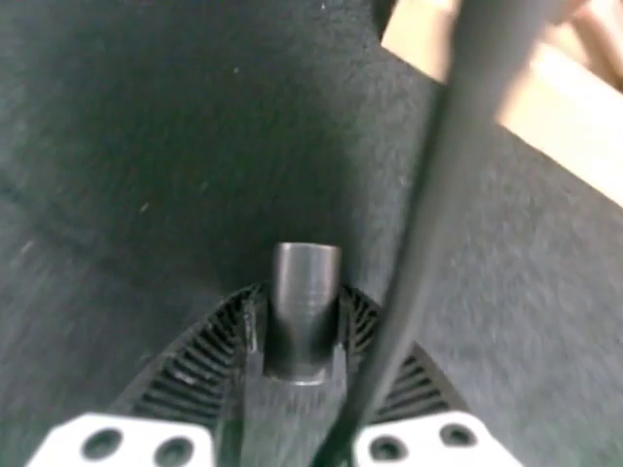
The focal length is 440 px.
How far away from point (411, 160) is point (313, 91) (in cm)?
3.8

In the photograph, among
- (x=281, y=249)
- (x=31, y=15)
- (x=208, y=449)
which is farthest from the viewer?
(x=31, y=15)

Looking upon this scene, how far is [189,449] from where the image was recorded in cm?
7.2

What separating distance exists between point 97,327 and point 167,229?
41mm

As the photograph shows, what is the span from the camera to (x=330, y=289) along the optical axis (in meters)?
0.11

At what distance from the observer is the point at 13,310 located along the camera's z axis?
145mm

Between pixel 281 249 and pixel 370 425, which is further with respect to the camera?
pixel 281 249

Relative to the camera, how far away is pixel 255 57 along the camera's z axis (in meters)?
0.14

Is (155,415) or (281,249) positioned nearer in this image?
(155,415)

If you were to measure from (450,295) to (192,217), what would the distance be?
0.290 feet

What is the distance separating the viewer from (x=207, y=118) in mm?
140

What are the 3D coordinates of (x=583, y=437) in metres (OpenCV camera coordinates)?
(0.090, 0.070, 0.150)

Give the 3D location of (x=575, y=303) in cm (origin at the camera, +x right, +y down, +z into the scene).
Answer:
(8.4, 2.3, 14.5)

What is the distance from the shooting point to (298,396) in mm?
149

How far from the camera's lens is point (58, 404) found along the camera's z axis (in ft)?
0.49

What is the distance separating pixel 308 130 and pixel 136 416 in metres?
0.10

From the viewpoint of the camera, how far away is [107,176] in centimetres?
14.2

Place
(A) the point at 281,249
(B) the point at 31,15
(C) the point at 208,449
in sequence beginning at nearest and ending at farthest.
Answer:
(C) the point at 208,449 → (A) the point at 281,249 → (B) the point at 31,15

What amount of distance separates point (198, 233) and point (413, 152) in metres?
0.07

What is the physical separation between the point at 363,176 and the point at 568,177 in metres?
0.07

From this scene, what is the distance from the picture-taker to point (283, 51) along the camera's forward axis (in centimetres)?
13.8

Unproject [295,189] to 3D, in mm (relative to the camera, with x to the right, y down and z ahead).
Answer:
(-9, -15, 142)
